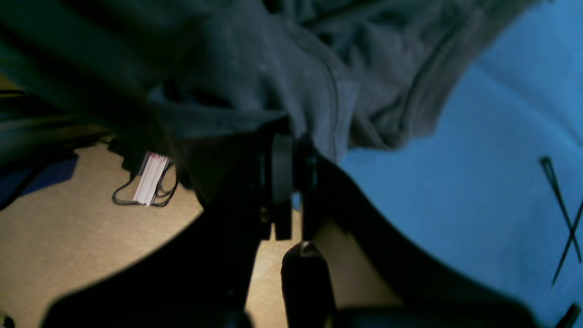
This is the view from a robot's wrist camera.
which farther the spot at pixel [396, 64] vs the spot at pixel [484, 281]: the spot at pixel [484, 281]
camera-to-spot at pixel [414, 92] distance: 7.2 in
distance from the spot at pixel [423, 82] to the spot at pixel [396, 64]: 1.0 in
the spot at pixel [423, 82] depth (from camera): 7.2 in
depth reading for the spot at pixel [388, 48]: 6.8 in
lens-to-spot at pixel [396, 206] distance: 8.3 in
